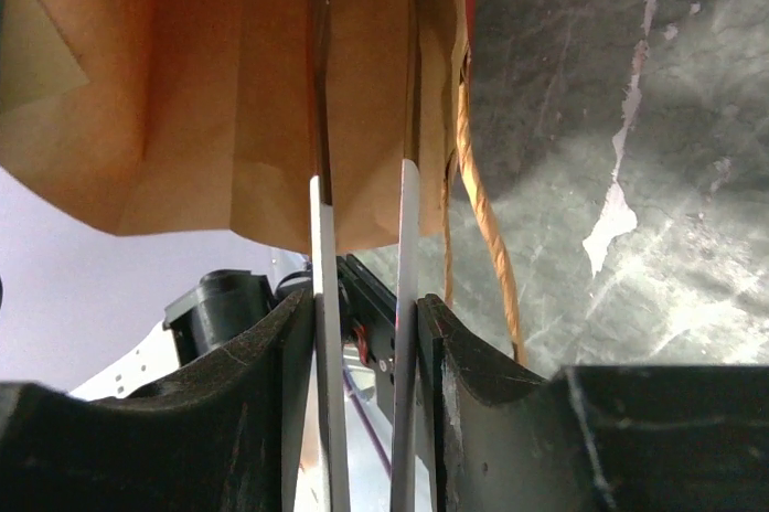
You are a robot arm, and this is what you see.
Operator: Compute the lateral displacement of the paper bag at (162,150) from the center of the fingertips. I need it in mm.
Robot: Left by 96 millimetres
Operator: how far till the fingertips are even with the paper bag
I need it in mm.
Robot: 88 millimetres
